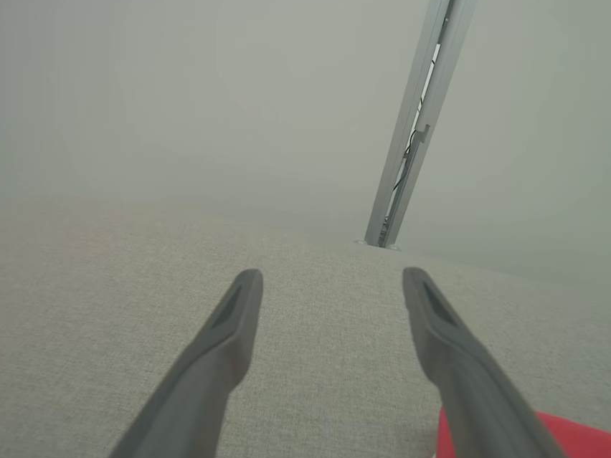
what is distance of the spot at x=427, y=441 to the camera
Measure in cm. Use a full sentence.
The spot at x=427, y=441 lies at roughly 20.9 centimetres from the camera.
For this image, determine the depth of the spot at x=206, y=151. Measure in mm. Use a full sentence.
Relative to the camera, the spot at x=206, y=151 sits at a depth of 708 millimetres.
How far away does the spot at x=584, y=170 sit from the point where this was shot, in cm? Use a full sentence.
The spot at x=584, y=170 is at a depth of 63.6 centimetres.
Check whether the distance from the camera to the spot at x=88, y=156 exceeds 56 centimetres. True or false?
true
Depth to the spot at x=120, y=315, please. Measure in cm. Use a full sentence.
The range from the camera to the spot at x=120, y=315 is 27.3 centimetres.
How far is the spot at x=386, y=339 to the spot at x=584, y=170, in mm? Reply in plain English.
Straight-line distance, the spot at x=386, y=339 to the spot at x=584, y=170: 624 millimetres.
